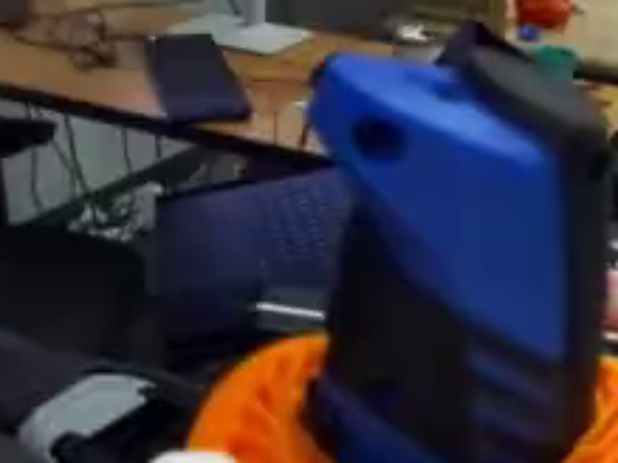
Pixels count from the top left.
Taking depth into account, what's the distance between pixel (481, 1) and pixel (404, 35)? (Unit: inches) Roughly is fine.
12 in

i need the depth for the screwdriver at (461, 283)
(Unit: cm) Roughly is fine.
15 cm

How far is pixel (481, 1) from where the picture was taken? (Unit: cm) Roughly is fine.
234 cm

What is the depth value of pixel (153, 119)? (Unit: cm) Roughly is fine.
168 cm

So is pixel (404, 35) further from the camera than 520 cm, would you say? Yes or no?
no

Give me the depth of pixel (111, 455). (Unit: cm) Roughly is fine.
41 cm

